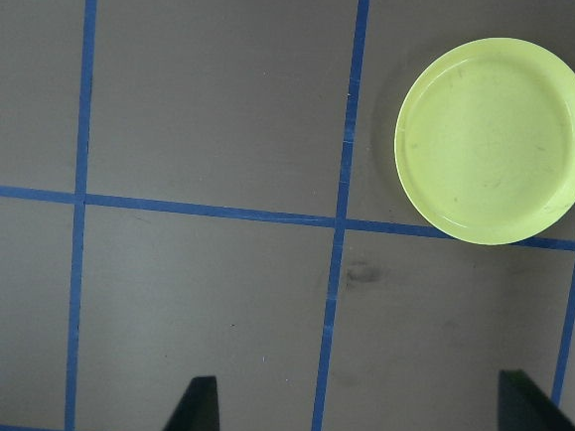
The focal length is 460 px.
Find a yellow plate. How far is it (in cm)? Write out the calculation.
Pixel: (495, 132)
Endpoints: (495, 38), (495, 243)
Apparent span = 243 − 38 = 205 px
Physical span ≈ 18.6 cm
Distance from the camera = focal length × physical span / apparent span = 460 × 18.6 / 205 = 41.7 cm
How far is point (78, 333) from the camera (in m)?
0.443
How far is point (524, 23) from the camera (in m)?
0.421
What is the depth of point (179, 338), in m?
0.447
